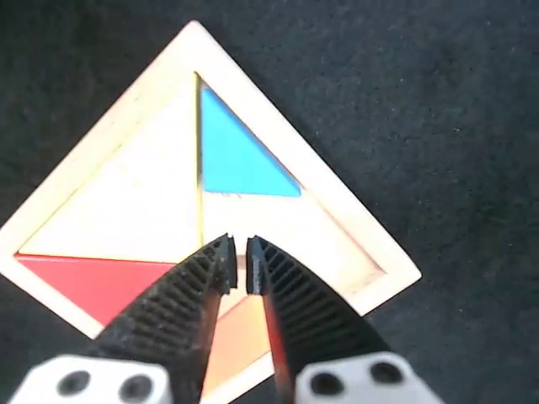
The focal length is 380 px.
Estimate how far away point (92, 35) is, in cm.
13.0
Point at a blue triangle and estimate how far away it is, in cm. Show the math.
Location: (238, 166)
Endpoints: (204, 185), (255, 138)
Size in pixels = √((255 − 204)² + (185 − 138)²) = 69 px
True size ≈ 2.5 cm
Distance = focal length × true size ÷ size in pixels = 380 × 2.5 ÷ 69 = 13.8 cm
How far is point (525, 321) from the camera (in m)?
0.17
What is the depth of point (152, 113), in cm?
13.3
